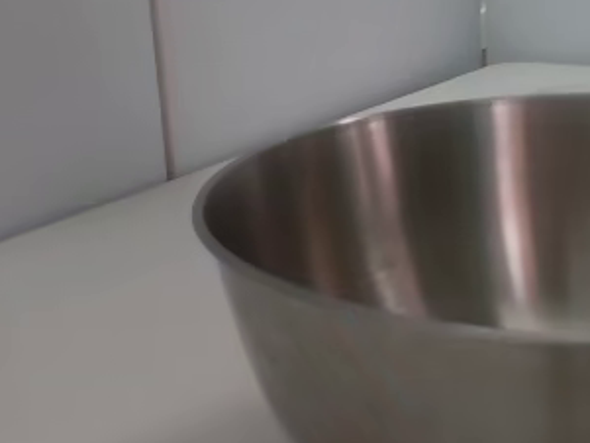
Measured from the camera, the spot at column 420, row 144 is 16.4 in away.
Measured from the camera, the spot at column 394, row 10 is 34.3 in away.
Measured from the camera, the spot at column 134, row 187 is 26.6 in away.
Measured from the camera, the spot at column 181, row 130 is 27.6 in away.
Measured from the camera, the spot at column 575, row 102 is 16.8 in away.
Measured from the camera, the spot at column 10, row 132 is 23.8 in away.
